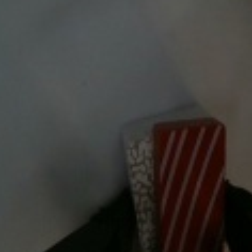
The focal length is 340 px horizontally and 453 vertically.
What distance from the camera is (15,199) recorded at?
147 millimetres

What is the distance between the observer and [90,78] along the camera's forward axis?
5.56 inches

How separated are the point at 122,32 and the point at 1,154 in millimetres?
63

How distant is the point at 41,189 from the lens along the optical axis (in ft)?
0.485

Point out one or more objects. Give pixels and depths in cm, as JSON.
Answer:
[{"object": "white mat", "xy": [13, 67], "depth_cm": 13.7}]

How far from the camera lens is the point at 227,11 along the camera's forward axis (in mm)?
143

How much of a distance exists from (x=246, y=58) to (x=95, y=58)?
6.8cm

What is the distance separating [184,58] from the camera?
145 mm

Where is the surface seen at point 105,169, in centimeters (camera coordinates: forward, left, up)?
(15.0, 0.9, -1.5)

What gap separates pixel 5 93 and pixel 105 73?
0.040 meters

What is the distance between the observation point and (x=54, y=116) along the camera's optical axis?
14.2 centimetres

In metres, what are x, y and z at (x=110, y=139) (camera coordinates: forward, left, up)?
(0.147, 0.007, -0.005)

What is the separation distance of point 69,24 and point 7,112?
3.6 cm

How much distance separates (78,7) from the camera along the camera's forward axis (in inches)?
5.33

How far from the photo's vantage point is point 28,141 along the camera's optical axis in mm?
143
